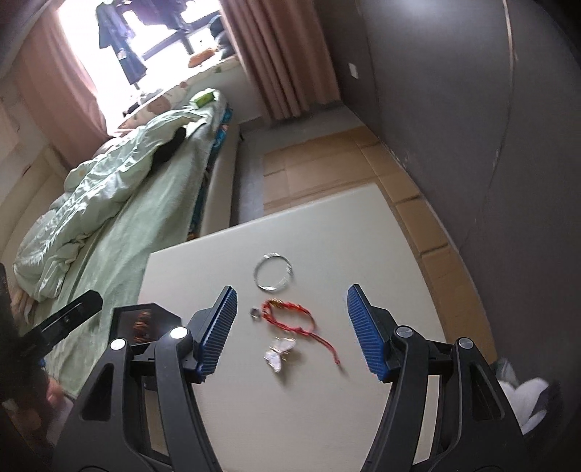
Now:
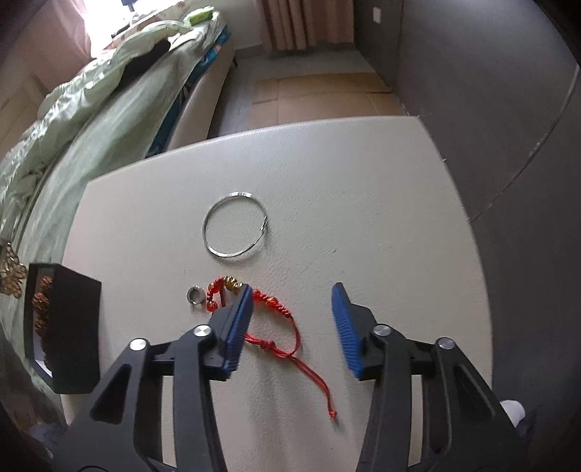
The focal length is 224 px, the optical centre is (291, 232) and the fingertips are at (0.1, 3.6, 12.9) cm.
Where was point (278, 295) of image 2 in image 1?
[303, 303]
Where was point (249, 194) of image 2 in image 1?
[278, 254]
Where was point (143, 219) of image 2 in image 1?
[209, 275]
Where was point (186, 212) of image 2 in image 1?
[238, 268]
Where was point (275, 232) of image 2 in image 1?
[296, 273]
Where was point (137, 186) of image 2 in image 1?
[199, 255]
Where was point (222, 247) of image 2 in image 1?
[267, 284]
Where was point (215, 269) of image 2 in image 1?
[264, 296]
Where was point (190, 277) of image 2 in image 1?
[249, 303]
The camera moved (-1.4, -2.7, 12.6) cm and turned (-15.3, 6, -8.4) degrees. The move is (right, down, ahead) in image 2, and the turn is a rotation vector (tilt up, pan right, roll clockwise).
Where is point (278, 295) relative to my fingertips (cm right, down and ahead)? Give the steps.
In image 1: (303, 303)
Lens distortion: small
Corrected for the turn = (303, 303) rotated by (15.3, -6, 8.4) degrees = (274, 240)
Shift in y = 240 - 295 = -55 px
Pixels from centre = 240 - 232 = 8 px
Depth = (focal length · move down - pixels from centre · move ahead) / shift = (224 · (-2.7) - 8 · 12.6) / (-55) = (-604.8 - 100.8) / (-55) = -705.6 / (-55) = 12.8 cm
Right of the camera = (x - centre x) · depth / focal length = (278 - 291) · 12.8 / 224 = -0.7 cm
Down from the camera = (y - centre y) · depth / focal length = (295 - 232) · 12.8 / 224 = 3.6 cm
Offset = (right, down, depth) - fingertips = (-0.7, 3.6, 12.8) - (0.1, 3.6, 12.9) = (-0.8, 0.0, -0.1) cm
Between the fingers? yes
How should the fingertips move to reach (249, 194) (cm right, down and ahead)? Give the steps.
In image 1: (278, 254)
Lens distortion: small
Corrected for the turn = (278, 254) rotated by (15.3, -6, 8.4) degrees = (255, 190)
Shift in x = 255 - 249 = 6 px, too small to triangulate
Estimated depth ≈ 16.8 cm
Right of the camera ≈ -3.2 cm
Down from the camera ≈ -3.0 cm
Offset = (right, down, depth) - fingertips = (-3.2, -3.0, 16.8) - (0.1, 3.6, 12.9) = (-3.3, -6.6, 3.9) cm
Between the fingers? no
